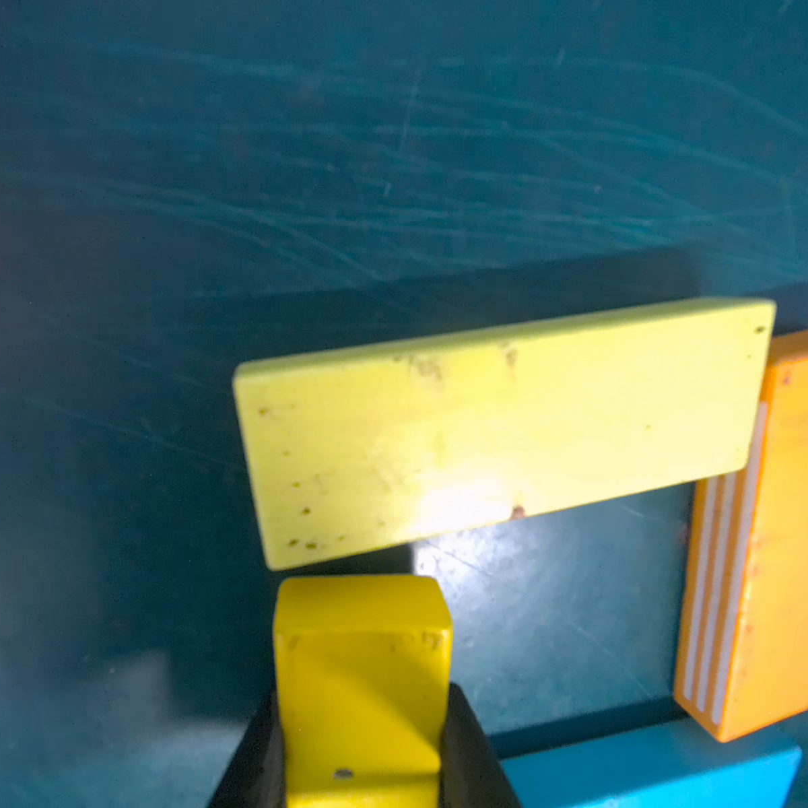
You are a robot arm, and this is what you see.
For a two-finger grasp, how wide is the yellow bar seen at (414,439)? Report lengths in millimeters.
29 millimeters
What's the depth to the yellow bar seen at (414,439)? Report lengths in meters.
0.07 meters
